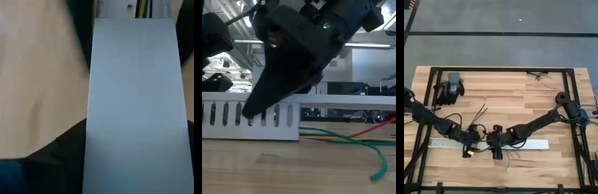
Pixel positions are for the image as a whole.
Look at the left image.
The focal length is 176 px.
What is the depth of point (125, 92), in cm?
8.4
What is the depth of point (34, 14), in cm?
18.0
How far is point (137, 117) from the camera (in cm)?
8.1
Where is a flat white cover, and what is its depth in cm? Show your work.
Location: (137, 102)
Endpoints: (88, 96), (183, 96)
Span in pixels = 183 - 88 = 95 px
Real span ≈ 4.6 cm
Distance from the camera = focal length · real span / span in pixels = 176 · 4.6 / 95 = 8.5 cm
